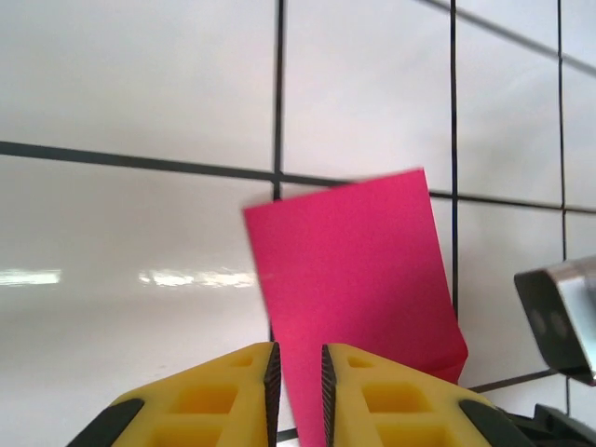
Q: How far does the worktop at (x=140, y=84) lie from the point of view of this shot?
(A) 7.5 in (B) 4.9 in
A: B
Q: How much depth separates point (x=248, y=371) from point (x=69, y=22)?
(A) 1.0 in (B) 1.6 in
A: B
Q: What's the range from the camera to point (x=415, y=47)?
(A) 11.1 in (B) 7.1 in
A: B
